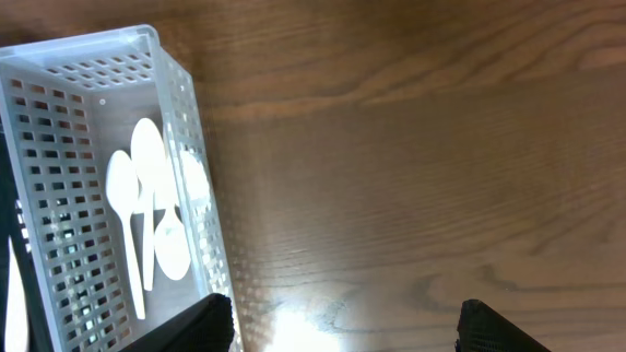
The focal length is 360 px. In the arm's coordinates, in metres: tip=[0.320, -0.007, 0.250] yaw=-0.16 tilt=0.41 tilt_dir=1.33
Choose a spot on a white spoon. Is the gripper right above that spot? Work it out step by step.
White spoon: at (16, 316)
Where the gripper would land: (335, 223)
Error right in the picture ≈ -0.306 m
Error up in the picture ≈ -0.089 m
Picture right, in the arm's axes = (cos(yaw), sin(yaw)) = (cos(-0.16), sin(-0.16)) = (0.987, -0.159)
Picture up, in the arm's axes = (-sin(yaw), cos(yaw)) = (0.159, 0.987)
Move = error right · picture right + error up · picture up = -0.306 · (0.987, -0.159) + (-0.089) · (0.159, 0.987) = (-0.316, -0.039) m
Target = tip + move = (0.320, -0.007) + (-0.316, -0.039) = (0.004, -0.046) m
Distance to move = √((-0.316)² + (-0.039)²) = 0.318 m
Lined up (within 0.02 m)? 0.318 ≥ 0.02, so no
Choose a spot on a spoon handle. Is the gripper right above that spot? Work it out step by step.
Spoon handle: at (133, 269)
Where the gripper would land: (335, 223)
Error right in the picture ≈ -0.200 m
Error up in the picture ≈ -0.045 m
Picture right, in the arm's axes = (cos(yaw), sin(yaw)) = (cos(-0.16), sin(-0.16)) = (0.987, -0.159)
Picture up, in the arm's axes = (-sin(yaw), cos(yaw)) = (0.159, 0.987)
Move = error right · picture right + error up · picture up = -0.200 · (0.987, -0.159) + (-0.045) · (0.159, 0.987) = (-0.205, -0.013) m
Target = tip + move = (0.320, -0.007) + (-0.205, -0.013) = (0.115, -0.020) m
Distance to move = √((-0.205)² + (-0.013)²) = 0.205 m
Lined up (within 0.02 m)? 0.205 ≥ 0.02, so no
